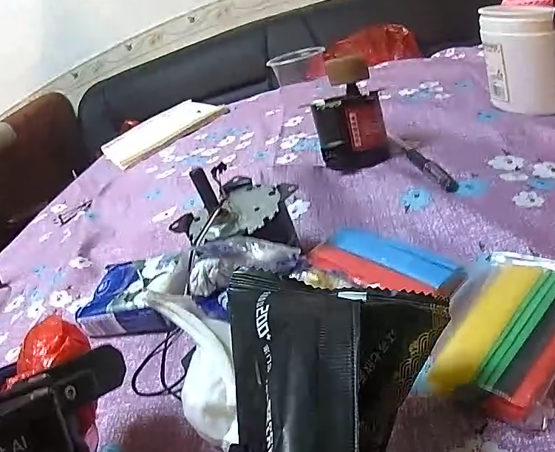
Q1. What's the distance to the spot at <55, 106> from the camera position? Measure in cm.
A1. 177.1 cm.

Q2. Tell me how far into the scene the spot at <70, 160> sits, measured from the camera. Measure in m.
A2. 1.773 m.

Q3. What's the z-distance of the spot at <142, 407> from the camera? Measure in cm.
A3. 21.8 cm.

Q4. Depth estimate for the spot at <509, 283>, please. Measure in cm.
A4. 19.0 cm.

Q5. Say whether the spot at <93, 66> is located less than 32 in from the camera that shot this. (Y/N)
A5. N.

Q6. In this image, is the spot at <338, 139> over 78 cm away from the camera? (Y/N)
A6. N.

